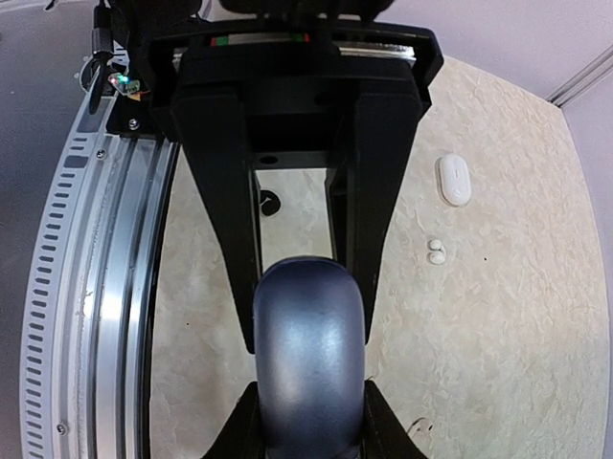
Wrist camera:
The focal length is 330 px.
1. Which one is more distant from the lens: the point at (x=552, y=252) or the point at (x=375, y=323)?
My answer is the point at (x=552, y=252).
2. Between the point at (x=286, y=290) and the point at (x=37, y=206), how much farther out is the latter?
Close to 182 millimeters.
3. Give me the range from the camera to the point at (x=429, y=261).
It's 338 millimeters away.
4. what's the real distance the point at (x=37, y=206) to the point at (x=429, y=261)
About 422 millimeters, straight-line.
5. I want the one farther from the camera, the point at (x=420, y=298) or the point at (x=383, y=58).
It's the point at (x=420, y=298).
6. In the actual world, the point at (x=420, y=298) is how far from the point at (x=383, y=58)?
Straight line: 284 millimeters.
